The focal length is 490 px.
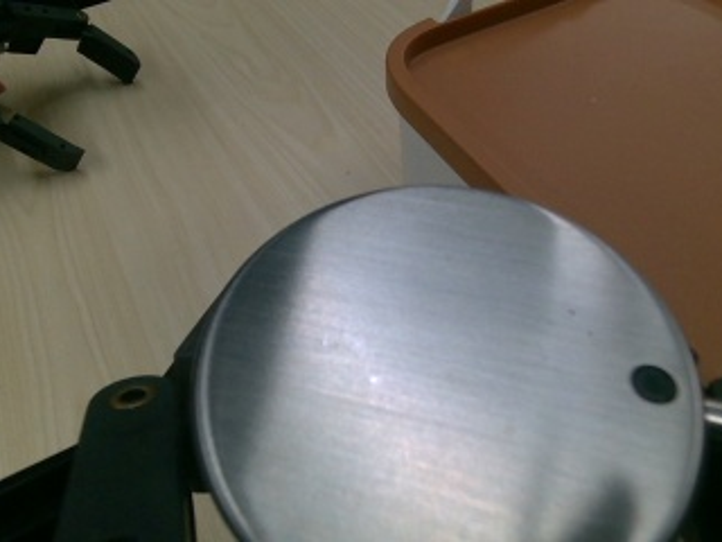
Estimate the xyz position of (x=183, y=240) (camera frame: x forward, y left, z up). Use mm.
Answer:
(276, 99, 17)

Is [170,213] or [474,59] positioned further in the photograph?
[170,213]

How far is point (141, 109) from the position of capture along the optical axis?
0.351 m

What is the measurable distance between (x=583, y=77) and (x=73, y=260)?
10.64 inches

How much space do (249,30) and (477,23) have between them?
0.844 feet

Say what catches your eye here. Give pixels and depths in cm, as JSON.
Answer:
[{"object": "round metal lid", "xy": [447, 373], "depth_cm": 6.8}]

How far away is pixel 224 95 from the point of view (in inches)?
13.93

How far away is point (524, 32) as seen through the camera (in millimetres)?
216

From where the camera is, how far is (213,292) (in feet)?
0.833

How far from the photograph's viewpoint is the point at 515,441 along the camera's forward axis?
0.062m

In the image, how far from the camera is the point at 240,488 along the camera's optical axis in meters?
0.060

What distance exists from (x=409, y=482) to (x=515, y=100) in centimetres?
16.8

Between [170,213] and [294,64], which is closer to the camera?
[170,213]

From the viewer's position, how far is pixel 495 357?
69 mm

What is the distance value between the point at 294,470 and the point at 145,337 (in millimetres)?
204

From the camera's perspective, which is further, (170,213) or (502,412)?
(170,213)

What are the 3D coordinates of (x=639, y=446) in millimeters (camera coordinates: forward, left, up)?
(62, -35, -22)

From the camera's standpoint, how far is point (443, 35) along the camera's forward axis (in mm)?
209
